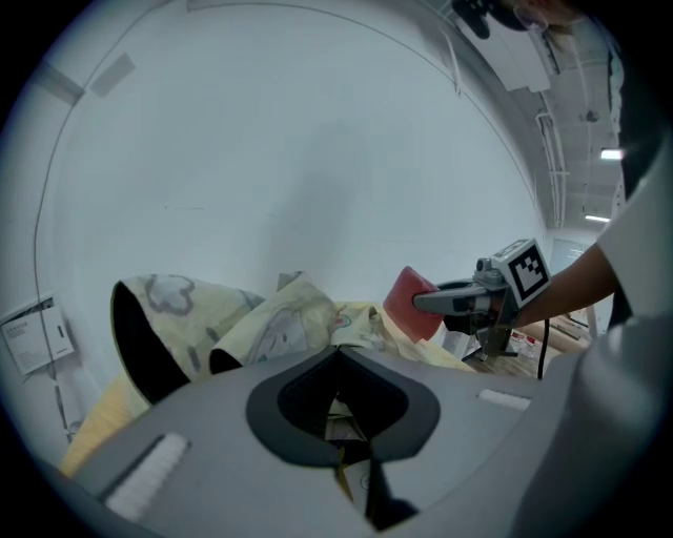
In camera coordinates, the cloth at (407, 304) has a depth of 23.8 centimeters.
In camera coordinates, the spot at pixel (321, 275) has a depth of 50.0 centimeters.
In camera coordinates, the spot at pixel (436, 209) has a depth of 58.9 centimeters.
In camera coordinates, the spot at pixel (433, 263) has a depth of 64.4 centimeters.
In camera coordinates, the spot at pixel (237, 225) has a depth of 39.1 centimeters.
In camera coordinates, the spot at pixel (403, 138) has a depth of 48.0 centimeters.
